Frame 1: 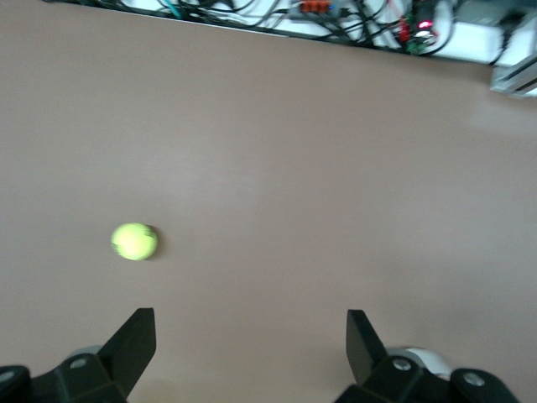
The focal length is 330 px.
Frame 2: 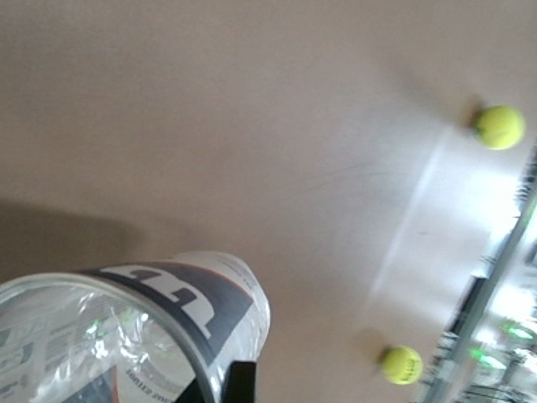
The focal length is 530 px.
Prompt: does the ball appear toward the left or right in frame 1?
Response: left

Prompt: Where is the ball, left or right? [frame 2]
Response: right

